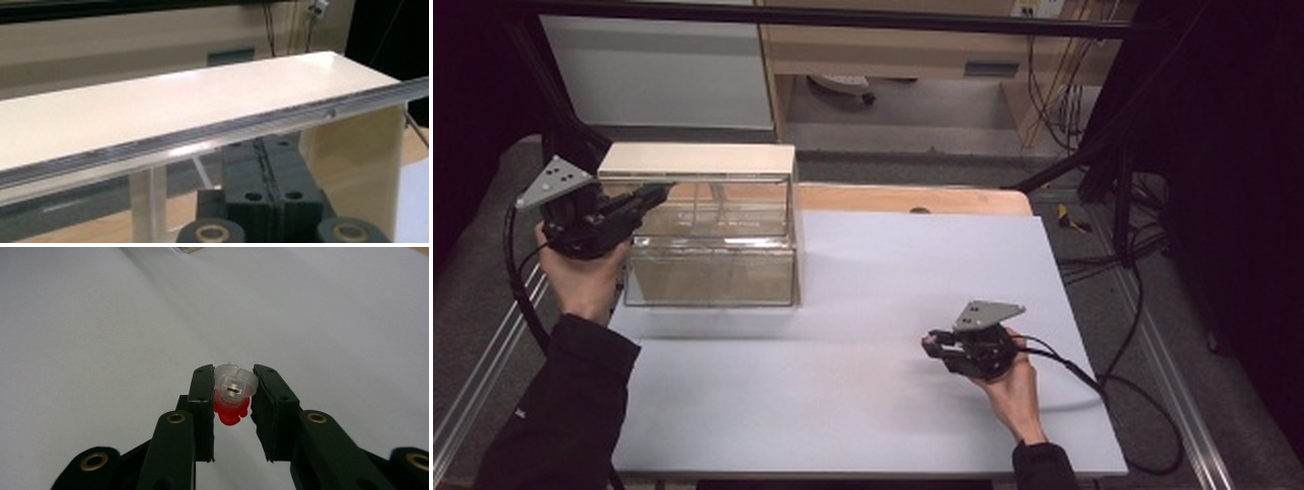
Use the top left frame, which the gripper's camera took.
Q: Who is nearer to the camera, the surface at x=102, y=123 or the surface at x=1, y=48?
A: The surface at x=102, y=123
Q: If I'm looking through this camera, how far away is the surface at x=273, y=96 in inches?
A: 8.5 inches
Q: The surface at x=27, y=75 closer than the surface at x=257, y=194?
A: No
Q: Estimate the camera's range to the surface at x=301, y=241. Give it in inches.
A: 3.2 inches
